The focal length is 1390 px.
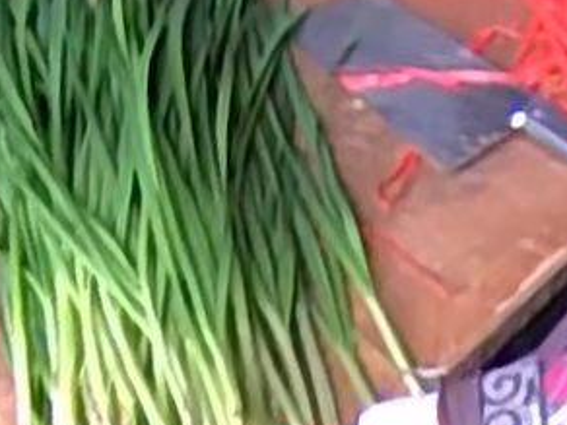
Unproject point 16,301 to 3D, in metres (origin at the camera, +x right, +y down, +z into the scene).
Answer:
(-0.134, 0.045, 0.736)

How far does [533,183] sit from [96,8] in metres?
0.27

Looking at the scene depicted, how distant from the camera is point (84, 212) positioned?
0.71 metres

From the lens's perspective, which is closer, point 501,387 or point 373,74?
point 501,387

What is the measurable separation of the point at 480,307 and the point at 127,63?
240 mm

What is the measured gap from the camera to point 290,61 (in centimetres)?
87.8

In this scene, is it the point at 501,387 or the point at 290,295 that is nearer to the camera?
the point at 501,387

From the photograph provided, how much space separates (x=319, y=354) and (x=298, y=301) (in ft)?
0.11

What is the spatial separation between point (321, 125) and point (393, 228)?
10.1 cm

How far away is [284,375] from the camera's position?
679 millimetres

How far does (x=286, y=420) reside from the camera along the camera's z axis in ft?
2.16

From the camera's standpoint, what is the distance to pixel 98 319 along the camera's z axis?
0.67 m

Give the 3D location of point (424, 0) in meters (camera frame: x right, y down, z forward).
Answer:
(0.093, -0.141, 0.924)

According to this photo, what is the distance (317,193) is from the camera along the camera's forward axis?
2.564ft

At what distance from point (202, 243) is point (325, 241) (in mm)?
82

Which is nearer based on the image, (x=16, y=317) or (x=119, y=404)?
(x=119, y=404)

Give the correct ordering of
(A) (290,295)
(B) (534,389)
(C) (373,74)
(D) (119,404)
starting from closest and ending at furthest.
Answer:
(B) (534,389), (D) (119,404), (A) (290,295), (C) (373,74)

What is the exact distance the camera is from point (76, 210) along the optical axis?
70.8cm

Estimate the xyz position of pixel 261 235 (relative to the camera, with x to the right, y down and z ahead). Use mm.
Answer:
(-11, 12, 736)

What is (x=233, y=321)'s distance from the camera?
674 mm

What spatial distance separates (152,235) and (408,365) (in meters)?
0.14

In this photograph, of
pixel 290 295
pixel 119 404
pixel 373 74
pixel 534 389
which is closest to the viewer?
pixel 534 389

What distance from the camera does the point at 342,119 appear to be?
2.757ft
